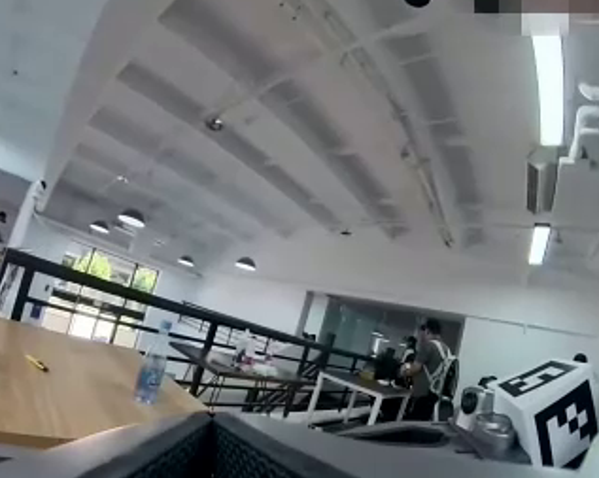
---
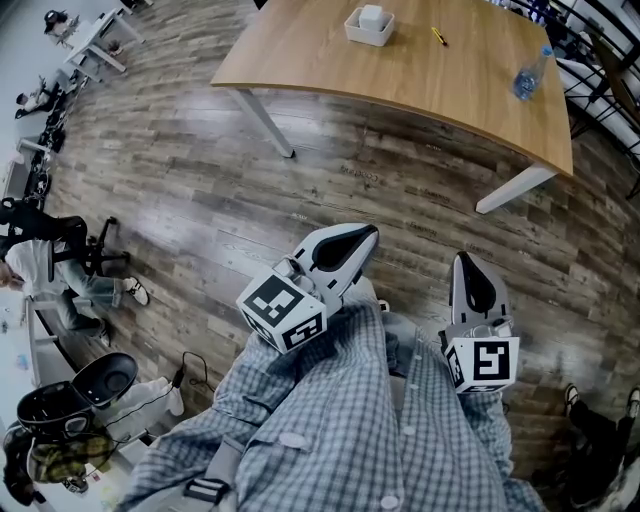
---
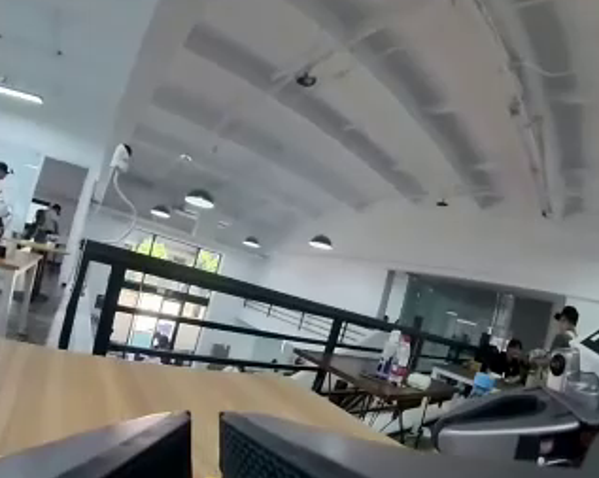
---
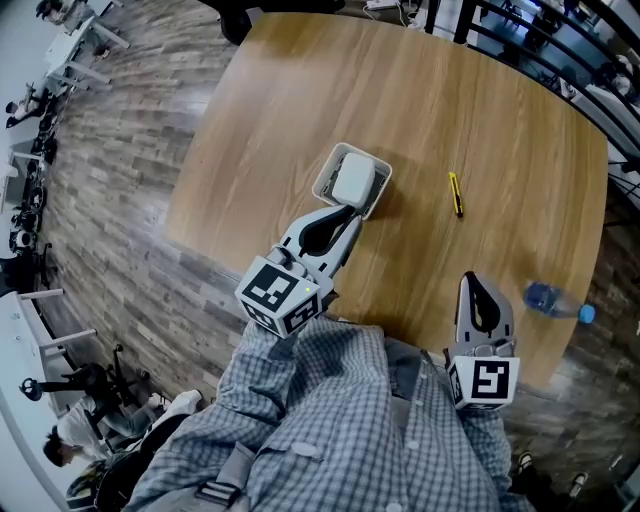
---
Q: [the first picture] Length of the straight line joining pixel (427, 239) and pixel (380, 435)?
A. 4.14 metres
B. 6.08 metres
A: B.
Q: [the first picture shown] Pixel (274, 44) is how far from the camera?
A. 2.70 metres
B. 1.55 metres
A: A.
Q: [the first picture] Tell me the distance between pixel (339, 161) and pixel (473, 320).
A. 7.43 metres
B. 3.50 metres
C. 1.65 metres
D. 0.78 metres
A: B.
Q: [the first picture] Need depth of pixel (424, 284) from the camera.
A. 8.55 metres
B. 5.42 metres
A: B.
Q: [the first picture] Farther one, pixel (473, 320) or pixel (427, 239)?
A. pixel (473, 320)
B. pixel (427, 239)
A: B.
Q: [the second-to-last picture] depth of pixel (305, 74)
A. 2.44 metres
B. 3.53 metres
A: A.
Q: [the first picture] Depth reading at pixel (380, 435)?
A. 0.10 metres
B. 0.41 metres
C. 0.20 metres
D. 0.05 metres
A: C.
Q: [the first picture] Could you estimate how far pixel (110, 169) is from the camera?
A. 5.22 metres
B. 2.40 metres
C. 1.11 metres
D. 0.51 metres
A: A.
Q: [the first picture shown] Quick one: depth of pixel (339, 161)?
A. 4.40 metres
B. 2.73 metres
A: A.
